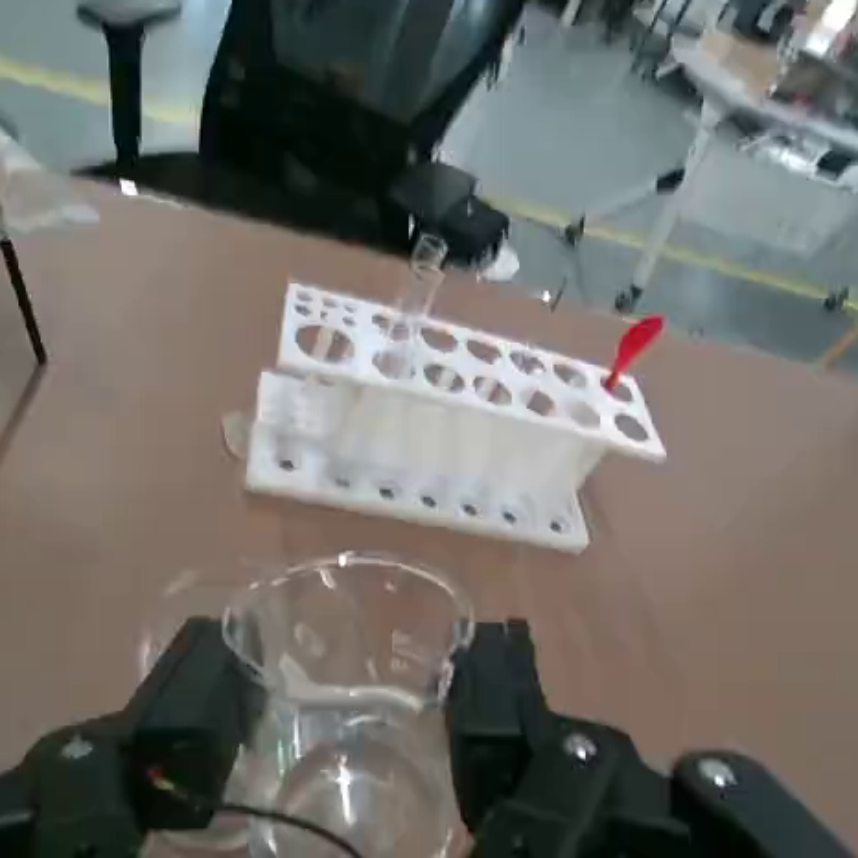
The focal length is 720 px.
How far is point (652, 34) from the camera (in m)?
5.723
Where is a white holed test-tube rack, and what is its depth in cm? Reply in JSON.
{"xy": [439, 442], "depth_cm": 42.6}
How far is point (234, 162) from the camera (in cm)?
135.3
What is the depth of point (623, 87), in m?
5.110
